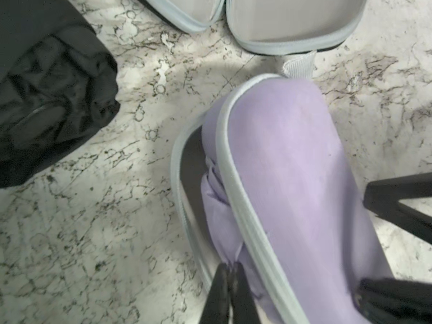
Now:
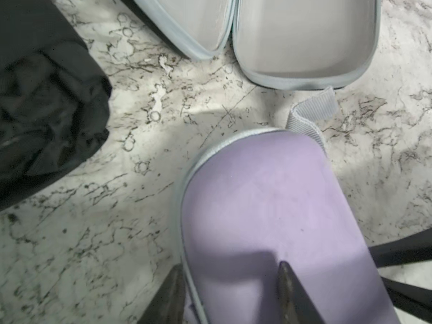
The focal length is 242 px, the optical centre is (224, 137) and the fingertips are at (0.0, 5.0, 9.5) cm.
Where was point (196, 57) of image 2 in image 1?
[191, 30]
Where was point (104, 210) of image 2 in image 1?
[122, 171]
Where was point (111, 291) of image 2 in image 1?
[133, 236]
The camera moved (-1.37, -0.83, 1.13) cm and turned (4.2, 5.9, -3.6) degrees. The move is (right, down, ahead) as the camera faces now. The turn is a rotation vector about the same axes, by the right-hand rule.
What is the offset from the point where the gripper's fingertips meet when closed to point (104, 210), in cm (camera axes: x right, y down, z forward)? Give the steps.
Match in image 1: (122, 171)
Lens distortion: small, but non-square pixels can throw off triangulation
Estimated depth ≈ 10.7 cm
Right of the camera ≈ -5.3 cm
Down from the camera ≈ 3.0 cm
From the fingertips = (right, down, depth) − fingertips = (-5.3, 3.0, 10.7) − (0.0, 5.0, 9.5) = (-5.3, -2.0, 1.2) cm
Is that point where the fingertips would close? no
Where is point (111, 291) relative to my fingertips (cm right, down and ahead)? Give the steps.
Match in image 1: (133, 236)
Lens distortion: small
With the camera's turn undone = (133, 236) rotated by (-4.2, -5.9, 3.6) degrees = (92, 256)
Shift in y = 256 − 291 = -35 px
Pixels from centre = 256 − 137 = 119 px
Depth = (focal length × move down − pixels from centre × move ahead) / shift = (242 × (-0.83) − 119 × 1.13) / (-35) = (-200.86 − 134.47) / (-35) = -335.33 / (-35) = 9.6 cm
Right of the camera ≈ -4.5 cm
Down from the camera ≈ 5.7 cm
From the fingertips = (right, down, depth) − fingertips = (-4.5, 5.7, 9.6) − (0.0, 5.0, 9.5) = (-4.5, 0.7, 0.1) cm
Is that point where the fingertips would close? maybe
